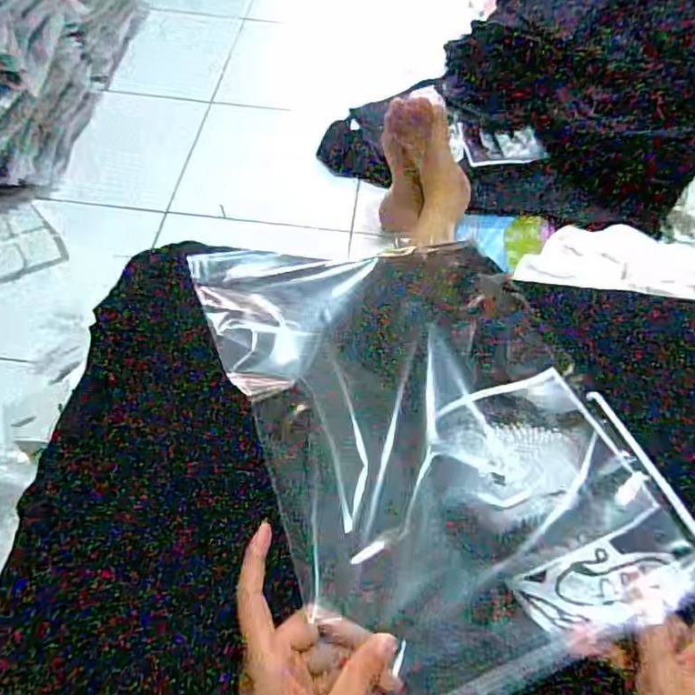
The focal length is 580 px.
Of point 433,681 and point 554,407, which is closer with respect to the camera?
point 433,681

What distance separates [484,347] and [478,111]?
31.19 inches

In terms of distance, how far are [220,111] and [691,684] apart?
3.640ft

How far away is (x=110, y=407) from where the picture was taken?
1.372ft

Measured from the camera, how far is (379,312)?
1.532 ft

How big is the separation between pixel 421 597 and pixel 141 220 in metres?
0.841

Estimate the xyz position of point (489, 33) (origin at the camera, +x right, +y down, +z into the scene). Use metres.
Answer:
(0.277, -0.610, 1.124)

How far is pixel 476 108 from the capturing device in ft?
3.588

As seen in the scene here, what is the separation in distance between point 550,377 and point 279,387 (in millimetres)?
207

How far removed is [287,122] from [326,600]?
3.155 ft

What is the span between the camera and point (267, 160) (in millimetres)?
1052

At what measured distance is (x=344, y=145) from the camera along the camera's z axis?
103.0 centimetres

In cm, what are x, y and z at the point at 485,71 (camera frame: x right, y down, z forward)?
(26.4, -52.7, 110.4)

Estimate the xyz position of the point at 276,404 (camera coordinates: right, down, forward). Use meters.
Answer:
(-0.053, 0.043, 0.433)

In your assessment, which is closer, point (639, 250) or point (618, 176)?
point (639, 250)

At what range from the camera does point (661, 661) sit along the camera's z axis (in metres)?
0.326

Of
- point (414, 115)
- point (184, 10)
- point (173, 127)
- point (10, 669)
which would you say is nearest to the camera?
point (10, 669)

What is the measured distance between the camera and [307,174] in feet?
3.399

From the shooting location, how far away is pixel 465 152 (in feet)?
3.430

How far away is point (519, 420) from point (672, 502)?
110 mm

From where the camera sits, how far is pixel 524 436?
0.411 m

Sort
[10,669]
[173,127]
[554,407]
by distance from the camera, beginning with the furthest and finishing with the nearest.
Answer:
[173,127] > [554,407] > [10,669]

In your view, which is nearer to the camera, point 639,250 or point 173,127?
point 639,250
